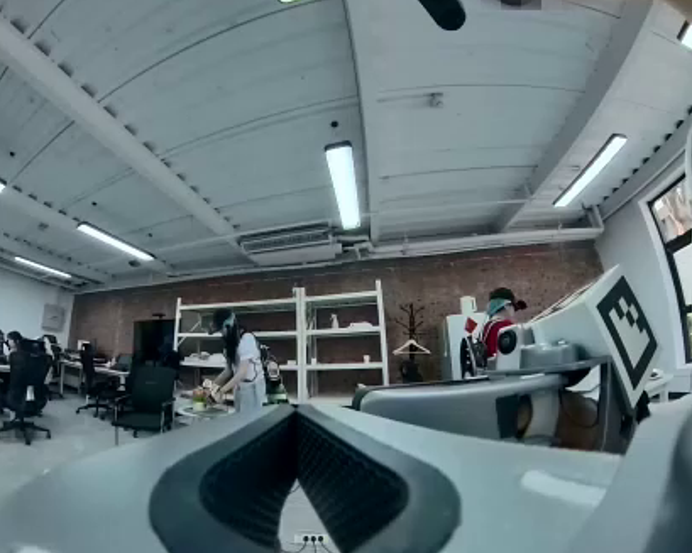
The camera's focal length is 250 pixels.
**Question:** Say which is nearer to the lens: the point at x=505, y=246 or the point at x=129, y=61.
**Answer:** The point at x=129, y=61

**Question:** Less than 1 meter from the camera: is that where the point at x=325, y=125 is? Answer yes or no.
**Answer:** No

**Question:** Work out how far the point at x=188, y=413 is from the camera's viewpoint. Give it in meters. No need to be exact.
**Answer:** 1.7 meters

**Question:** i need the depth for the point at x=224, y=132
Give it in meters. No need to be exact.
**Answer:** 1.9 meters

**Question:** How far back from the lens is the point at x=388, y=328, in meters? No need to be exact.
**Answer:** 3.7 meters

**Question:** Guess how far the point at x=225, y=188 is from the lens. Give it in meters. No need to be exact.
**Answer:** 2.6 meters

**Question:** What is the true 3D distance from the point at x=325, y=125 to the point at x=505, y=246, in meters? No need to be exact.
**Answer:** 3.4 meters

